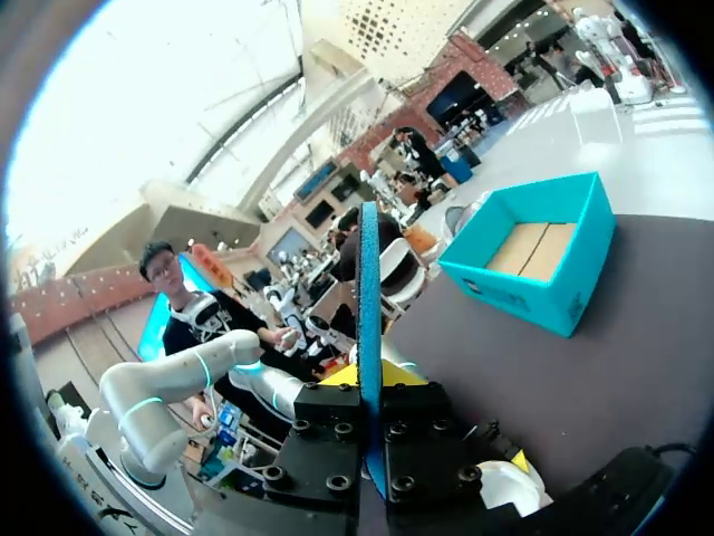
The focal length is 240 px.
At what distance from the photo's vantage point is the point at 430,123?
17.803 feet

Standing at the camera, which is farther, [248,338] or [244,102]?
[244,102]

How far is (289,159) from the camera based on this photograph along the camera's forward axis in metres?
6.799

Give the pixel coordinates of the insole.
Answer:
(369, 325)

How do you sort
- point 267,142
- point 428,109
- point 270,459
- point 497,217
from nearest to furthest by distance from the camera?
1. point 497,217
2. point 270,459
3. point 428,109
4. point 267,142

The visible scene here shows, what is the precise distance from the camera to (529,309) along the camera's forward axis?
1.159ft

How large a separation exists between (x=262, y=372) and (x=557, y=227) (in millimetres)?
866

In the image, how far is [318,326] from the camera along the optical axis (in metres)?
2.040

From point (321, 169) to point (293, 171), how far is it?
1160 mm

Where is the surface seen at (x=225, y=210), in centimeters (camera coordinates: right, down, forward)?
(-485.1, -210.3, 642.4)

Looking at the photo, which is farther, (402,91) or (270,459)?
(402,91)

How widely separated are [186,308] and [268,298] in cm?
219.3

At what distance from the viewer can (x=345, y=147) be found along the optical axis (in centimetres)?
645.4

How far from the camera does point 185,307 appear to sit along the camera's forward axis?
748 millimetres

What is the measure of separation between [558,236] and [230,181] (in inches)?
335.76

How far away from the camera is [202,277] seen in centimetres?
115.7

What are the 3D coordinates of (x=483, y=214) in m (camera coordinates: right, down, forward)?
(0.317, -0.171, 0.610)

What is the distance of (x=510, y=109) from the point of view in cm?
403.1
